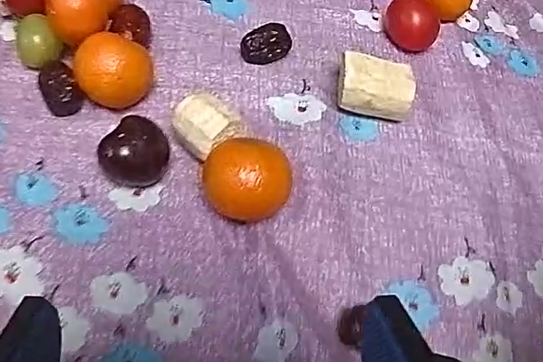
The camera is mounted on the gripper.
Q: How far should the jaws open to grab the orange near (243, 171)? Reply in plain English.
A: Something like 34 mm.
Q: Can you tell how far the orange near (243, 171) is from the camera? Reply in plain English.
A: Maybe 207 mm.
